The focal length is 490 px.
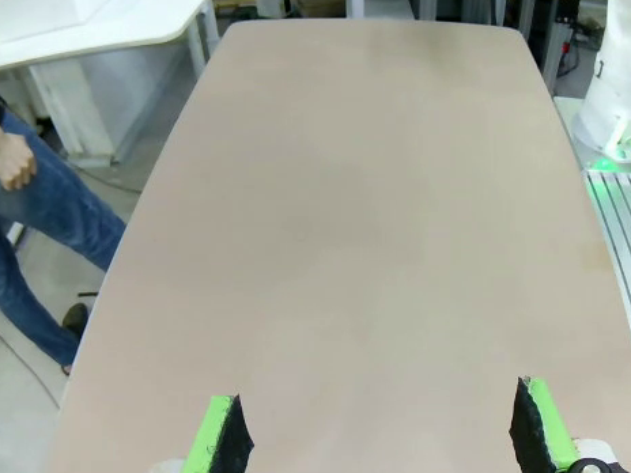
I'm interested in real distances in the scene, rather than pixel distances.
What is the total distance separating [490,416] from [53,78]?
2.130m

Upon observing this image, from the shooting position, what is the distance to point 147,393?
0.457 metres

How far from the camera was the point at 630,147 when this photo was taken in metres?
0.811

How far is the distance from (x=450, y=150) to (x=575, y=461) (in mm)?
617

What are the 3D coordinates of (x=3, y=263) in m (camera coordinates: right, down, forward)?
(-0.812, 0.062, 1.104)

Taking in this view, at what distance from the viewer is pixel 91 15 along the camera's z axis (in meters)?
1.204

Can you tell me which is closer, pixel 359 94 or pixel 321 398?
pixel 321 398

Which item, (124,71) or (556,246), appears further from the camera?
(124,71)

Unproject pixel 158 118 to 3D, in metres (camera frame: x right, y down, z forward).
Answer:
(-0.823, -0.616, 2.447)

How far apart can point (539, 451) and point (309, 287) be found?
43.4 cm

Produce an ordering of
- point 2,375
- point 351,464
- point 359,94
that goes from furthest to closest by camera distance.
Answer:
point 2,375
point 359,94
point 351,464

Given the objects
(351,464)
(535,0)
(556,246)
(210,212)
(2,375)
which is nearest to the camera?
(351,464)

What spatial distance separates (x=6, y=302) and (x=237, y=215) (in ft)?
3.110

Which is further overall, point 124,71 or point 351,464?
point 124,71

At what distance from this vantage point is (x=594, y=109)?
0.826 m

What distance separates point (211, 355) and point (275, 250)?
0.478 ft

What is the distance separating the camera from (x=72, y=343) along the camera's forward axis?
139.7 cm

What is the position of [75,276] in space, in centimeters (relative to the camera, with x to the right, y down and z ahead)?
(-93.1, 14.9, 175.5)

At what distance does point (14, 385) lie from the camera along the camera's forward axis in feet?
4.819

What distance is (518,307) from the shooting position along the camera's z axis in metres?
0.490

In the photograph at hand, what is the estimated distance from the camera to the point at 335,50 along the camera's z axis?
2.850 feet

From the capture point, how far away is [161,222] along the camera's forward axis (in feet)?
2.000

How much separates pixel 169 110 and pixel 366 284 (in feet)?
7.377
